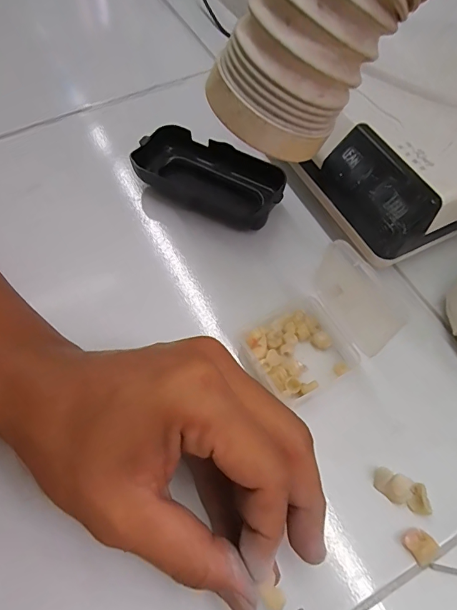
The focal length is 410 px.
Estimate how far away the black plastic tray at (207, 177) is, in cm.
30.6
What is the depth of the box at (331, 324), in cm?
23.2
